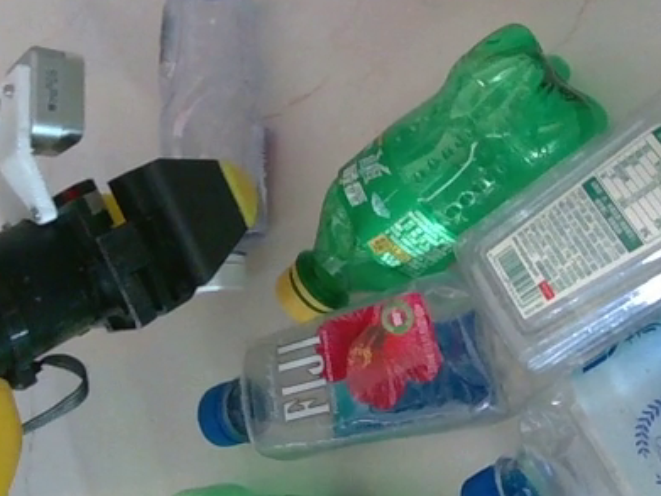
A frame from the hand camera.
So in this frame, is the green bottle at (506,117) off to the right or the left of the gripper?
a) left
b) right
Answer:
b
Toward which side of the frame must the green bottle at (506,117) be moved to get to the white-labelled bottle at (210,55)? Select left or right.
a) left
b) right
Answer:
a
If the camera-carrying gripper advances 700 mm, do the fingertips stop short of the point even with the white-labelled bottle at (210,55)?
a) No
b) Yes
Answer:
a
